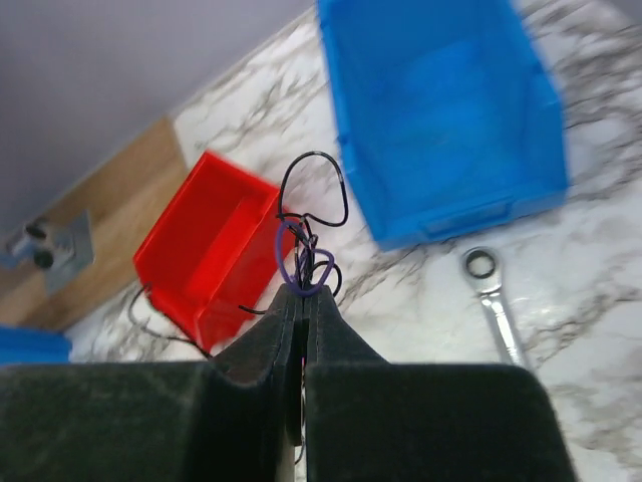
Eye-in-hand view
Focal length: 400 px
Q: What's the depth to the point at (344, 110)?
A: Approx. 0.315 m.
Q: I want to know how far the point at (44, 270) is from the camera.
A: Approx. 0.570 m.
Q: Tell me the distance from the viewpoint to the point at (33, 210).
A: Approx. 0.651 m.
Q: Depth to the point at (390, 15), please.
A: Approx. 0.387 m.
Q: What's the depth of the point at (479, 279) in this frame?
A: Approx. 0.331 m.
